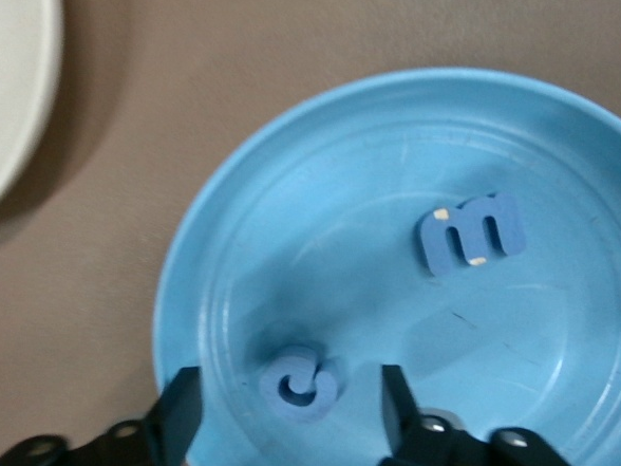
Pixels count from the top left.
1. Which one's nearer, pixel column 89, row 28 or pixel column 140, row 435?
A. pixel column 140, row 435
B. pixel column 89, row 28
A.
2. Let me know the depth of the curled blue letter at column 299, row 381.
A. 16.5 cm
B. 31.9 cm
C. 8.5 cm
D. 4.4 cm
A.
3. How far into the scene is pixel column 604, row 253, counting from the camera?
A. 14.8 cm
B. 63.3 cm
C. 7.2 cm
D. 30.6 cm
A.
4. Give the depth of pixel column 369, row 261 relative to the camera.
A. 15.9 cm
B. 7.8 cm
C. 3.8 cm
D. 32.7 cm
A.
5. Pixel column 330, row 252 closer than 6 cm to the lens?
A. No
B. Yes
A.
